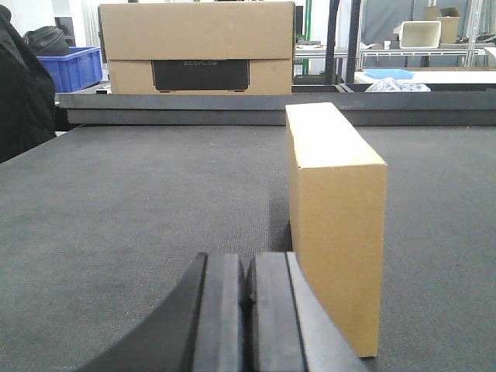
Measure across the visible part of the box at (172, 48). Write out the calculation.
Actual span ≈ 45.7 cm
Edge pixels: (105, 48), (293, 48)
Span in pixels = 293 − 105 = 188 px
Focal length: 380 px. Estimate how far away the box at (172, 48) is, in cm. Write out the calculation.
Depth = focal length × actual span / span in pixels = 380 × 45.7 / 188 = 92.4 cm
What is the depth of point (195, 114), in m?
0.959
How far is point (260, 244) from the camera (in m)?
0.434
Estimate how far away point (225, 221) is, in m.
0.491
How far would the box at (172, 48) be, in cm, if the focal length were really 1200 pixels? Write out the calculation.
Depth = focal length × actual span / span in pixels = 1200 × 45.7 / 188 = 291.7 cm
